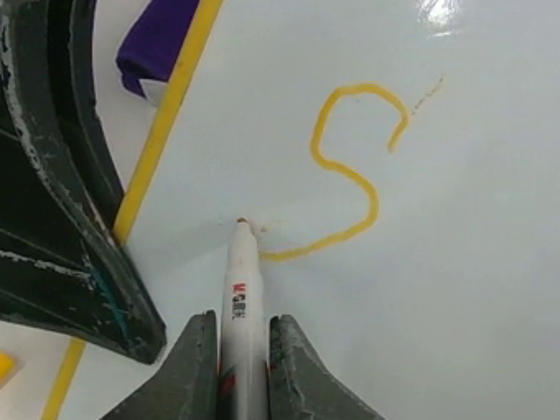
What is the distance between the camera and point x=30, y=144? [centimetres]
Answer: 19 cm
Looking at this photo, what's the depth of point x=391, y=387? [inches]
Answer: 8 in
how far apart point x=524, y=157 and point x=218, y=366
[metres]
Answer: 0.09 m
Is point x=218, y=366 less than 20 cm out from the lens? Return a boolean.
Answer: true
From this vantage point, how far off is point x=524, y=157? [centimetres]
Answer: 17 cm
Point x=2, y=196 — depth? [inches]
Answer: 8 in
